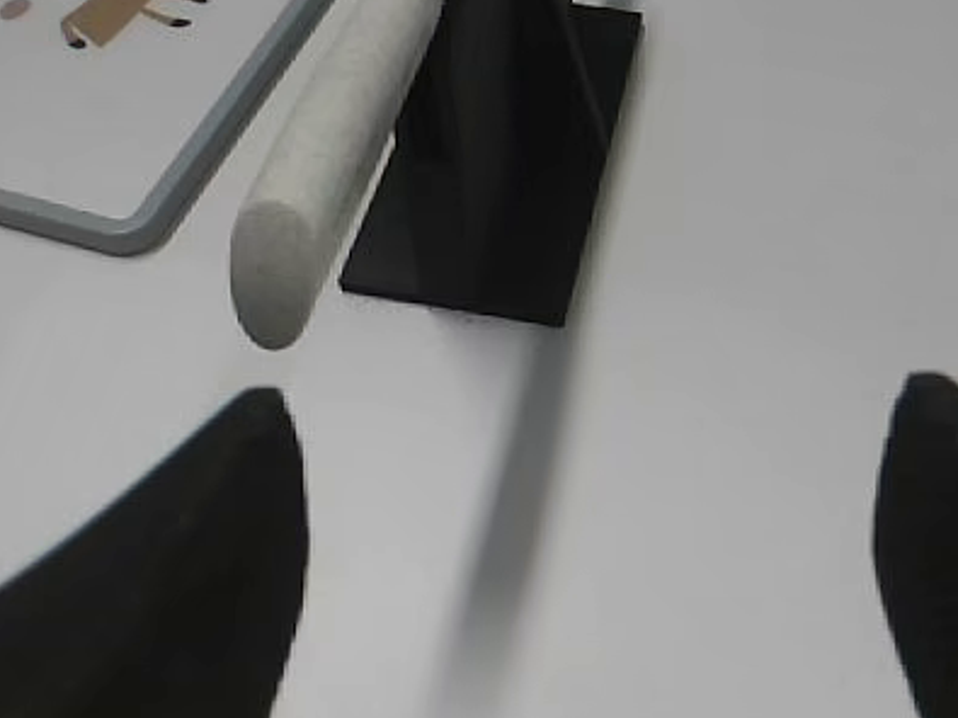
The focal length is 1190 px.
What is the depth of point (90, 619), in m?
0.08
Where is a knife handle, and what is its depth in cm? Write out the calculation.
Pixel: (331, 95)
Opposite edges: (300, 97), (386, 141)
Apparent span = sqrt((386 - 300)**2 + (141 - 97)**2) = 97 px
Actual span ~ 2.1 cm
Depth = focal length * actual span / apparent span = 1190 * 2.1 / 97 = 25.8 cm
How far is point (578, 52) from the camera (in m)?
0.42
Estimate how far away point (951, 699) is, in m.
0.10
